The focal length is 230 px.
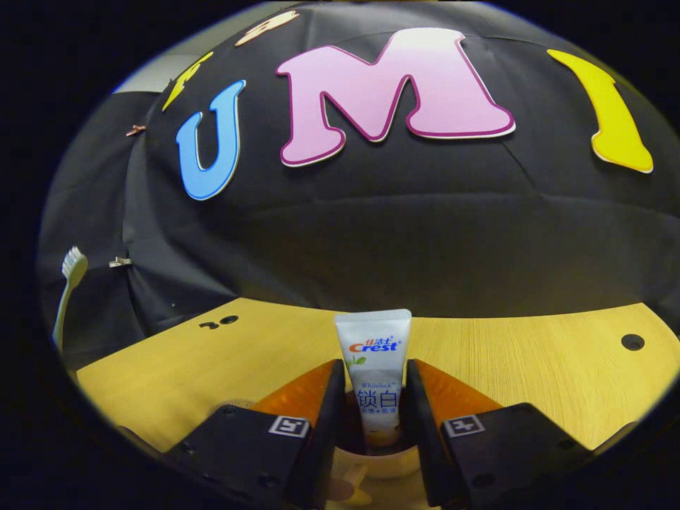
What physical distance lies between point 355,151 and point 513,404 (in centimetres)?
41.7

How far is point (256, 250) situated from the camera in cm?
49.5

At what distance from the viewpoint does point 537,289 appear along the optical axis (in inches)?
10.05

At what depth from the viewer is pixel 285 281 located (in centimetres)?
50.7

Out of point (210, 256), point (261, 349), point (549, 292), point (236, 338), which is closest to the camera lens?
point (549, 292)

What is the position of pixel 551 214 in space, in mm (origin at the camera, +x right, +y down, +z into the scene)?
(284, -67, 207)

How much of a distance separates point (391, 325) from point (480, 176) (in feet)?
0.83

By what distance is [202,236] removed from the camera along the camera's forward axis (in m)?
0.55

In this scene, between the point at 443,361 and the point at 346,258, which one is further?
the point at 346,258

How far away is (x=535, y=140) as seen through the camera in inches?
7.05

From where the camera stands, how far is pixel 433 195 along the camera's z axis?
280mm

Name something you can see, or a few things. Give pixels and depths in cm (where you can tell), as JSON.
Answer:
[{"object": "cream cup", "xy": [373, 464]}, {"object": "white toothpaste tube", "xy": [374, 354], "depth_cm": 11.8}]

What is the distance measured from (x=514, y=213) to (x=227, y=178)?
52.4 centimetres

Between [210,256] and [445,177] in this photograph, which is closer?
[445,177]

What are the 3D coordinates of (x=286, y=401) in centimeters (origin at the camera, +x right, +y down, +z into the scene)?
(-2.9, 7.8, 8.6)

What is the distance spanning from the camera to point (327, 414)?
2.98 inches

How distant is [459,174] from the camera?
0.25 m

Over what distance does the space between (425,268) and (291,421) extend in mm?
316
